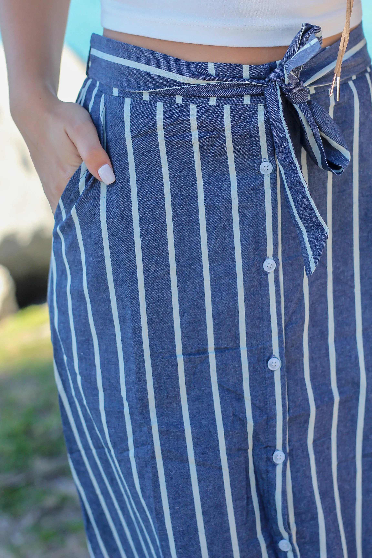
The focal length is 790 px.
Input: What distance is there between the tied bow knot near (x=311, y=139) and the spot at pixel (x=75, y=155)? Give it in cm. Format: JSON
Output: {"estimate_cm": 24.4}
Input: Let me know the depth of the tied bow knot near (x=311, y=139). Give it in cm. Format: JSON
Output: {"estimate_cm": 81.1}
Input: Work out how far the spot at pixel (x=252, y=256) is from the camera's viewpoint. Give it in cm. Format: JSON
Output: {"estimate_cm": 80.9}
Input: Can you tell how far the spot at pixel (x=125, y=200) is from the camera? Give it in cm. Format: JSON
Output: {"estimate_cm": 79.8}
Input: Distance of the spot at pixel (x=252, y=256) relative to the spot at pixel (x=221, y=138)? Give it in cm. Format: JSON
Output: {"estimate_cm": 12.3}
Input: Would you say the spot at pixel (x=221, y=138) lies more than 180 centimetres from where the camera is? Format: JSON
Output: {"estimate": false}
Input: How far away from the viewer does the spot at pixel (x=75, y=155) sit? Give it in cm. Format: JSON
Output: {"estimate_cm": 82.4}
